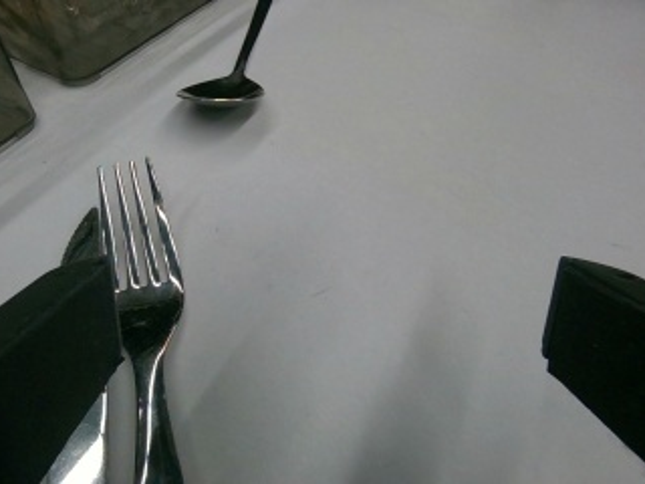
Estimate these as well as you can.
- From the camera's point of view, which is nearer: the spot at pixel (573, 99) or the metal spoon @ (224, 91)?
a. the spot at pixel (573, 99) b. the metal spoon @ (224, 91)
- b
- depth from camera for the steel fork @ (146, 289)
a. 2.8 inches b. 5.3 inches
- b
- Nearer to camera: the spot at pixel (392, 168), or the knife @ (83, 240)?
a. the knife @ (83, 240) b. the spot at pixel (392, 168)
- a
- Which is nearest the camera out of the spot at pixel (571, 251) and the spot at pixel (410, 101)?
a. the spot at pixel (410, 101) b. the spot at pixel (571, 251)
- b
